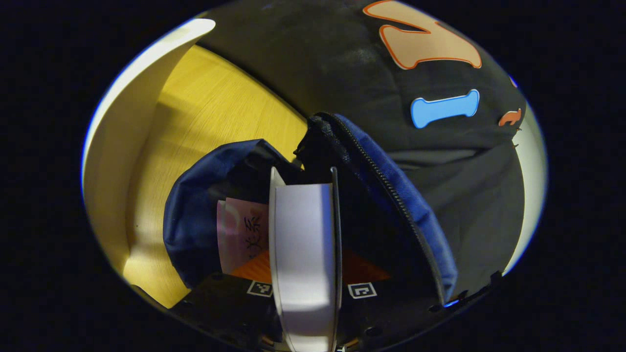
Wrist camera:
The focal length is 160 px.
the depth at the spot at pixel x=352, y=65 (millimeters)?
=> 245
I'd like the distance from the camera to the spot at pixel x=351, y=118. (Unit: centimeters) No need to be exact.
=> 36
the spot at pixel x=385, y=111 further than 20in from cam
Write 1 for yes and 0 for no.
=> 0
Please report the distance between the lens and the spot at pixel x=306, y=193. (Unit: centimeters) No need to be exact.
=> 8
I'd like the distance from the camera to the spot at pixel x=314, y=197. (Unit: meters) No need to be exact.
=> 0.08
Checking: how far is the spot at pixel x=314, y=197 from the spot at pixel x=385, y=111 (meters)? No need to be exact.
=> 0.34
